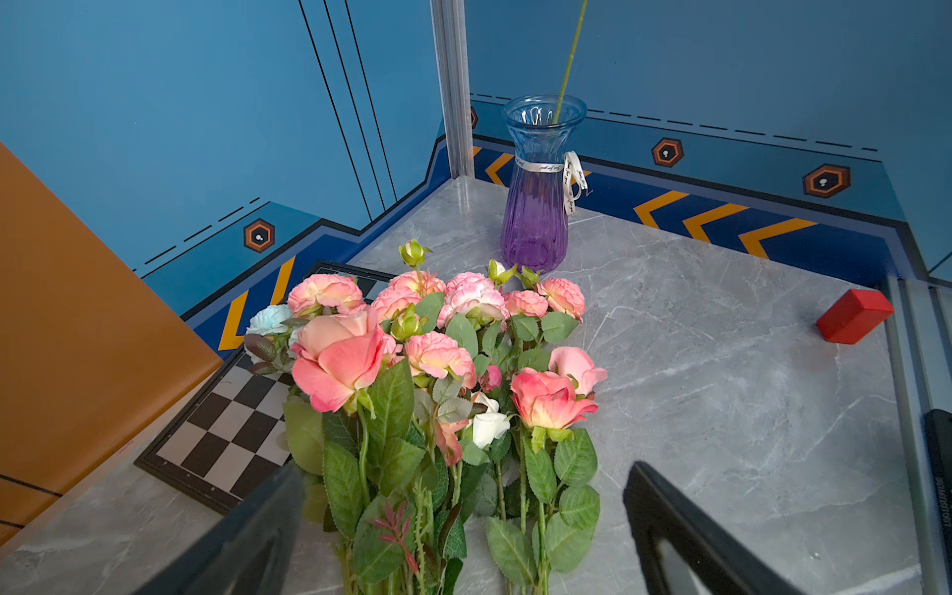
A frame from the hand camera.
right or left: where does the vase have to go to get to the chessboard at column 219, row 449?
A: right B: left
B
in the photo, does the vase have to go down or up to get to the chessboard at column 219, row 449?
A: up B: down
B
